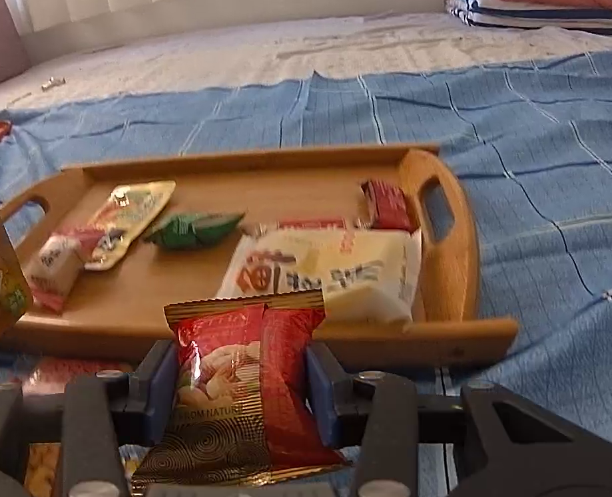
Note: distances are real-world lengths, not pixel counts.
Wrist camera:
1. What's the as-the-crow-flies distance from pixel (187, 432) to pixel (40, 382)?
16.6 centimeters
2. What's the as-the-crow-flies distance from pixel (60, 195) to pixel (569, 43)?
106.4 centimeters
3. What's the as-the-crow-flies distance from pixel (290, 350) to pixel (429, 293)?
16.1 centimeters
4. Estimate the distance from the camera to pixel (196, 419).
12.5 centimeters
